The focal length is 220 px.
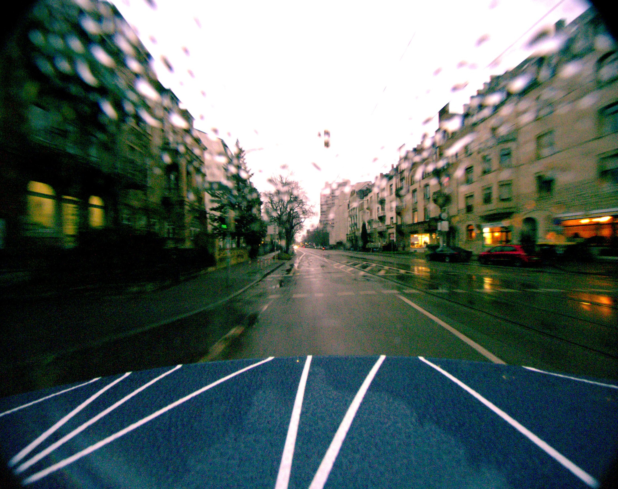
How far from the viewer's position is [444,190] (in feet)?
97.1

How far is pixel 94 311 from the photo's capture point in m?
5.64

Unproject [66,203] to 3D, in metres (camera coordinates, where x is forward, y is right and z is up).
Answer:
(10.64, -11.95, 2.13)

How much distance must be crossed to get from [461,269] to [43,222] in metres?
21.8

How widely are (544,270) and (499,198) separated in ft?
35.1

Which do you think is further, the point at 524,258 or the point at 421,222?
the point at 421,222

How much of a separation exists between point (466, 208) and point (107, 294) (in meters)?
32.8

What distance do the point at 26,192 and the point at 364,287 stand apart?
14.2 m

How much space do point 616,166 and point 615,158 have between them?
548 mm

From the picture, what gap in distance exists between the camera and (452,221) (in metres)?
28.9

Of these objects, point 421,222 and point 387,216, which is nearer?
point 421,222

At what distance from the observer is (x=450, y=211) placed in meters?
29.1

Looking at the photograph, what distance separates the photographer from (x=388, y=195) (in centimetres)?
4802

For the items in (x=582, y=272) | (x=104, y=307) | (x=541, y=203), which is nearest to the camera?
(x=104, y=307)

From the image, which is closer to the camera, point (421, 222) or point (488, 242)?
point (488, 242)

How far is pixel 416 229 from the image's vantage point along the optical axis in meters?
37.4

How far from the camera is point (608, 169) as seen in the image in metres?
14.7

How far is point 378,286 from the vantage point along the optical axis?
27.6ft

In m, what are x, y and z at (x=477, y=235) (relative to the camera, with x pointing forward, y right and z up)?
(24.99, 19.26, 1.35)

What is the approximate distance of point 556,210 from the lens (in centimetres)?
1748

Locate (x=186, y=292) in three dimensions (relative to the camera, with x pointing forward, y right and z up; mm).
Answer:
(8003, -4580, -1667)

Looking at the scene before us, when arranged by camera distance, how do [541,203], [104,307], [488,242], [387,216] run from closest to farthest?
1. [104,307]
2. [541,203]
3. [488,242]
4. [387,216]

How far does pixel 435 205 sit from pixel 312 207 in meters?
28.1
